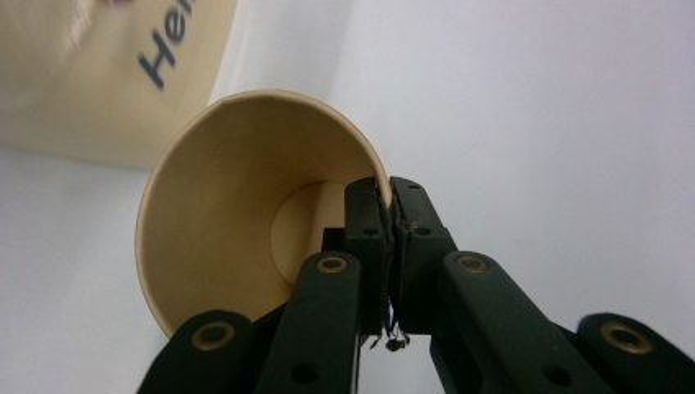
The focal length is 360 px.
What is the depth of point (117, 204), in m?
0.200
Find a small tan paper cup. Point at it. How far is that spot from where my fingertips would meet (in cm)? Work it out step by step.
Where the fingertips would meet: pixel (377, 220), depth ≈ 11.4 cm
Small tan paper cup: pixel (261, 161), depth ≈ 14.5 cm
Forward = object depth − fingertip depth = 14.5 − 11.4 = 3.1 cm
Right of the fingertips ≈ -4.5 cm
Down from the fingertips ≈ -2.2 cm
Distance = √(forward² + right² + down²) = √(3.1² + (-4.5)² + (-2.2)²) = 5.9 cm
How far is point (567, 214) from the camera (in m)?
0.178
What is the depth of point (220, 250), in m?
0.139
